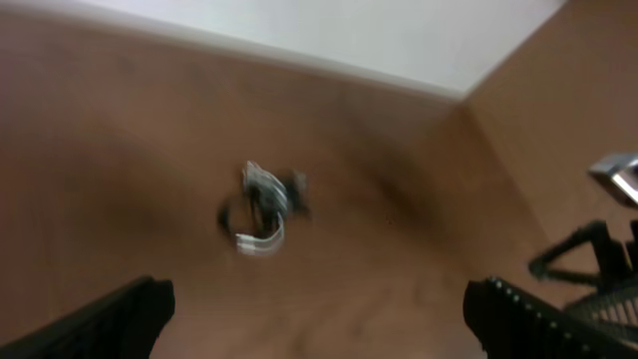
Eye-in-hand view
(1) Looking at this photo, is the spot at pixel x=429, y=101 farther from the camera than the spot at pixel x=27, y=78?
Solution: yes
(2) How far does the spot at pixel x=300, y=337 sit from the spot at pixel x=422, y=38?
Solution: 74.0 cm
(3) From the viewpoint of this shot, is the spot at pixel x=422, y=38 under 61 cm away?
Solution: no
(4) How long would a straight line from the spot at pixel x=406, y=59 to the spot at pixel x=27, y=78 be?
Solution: 77.9 cm
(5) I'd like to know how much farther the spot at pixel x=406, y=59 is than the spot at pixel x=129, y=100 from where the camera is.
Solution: 38.5 cm
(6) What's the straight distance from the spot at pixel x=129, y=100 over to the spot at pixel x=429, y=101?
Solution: 76.9 cm
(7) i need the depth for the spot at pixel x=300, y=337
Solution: 42.9 cm
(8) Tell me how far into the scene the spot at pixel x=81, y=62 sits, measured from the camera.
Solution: 46.9 cm
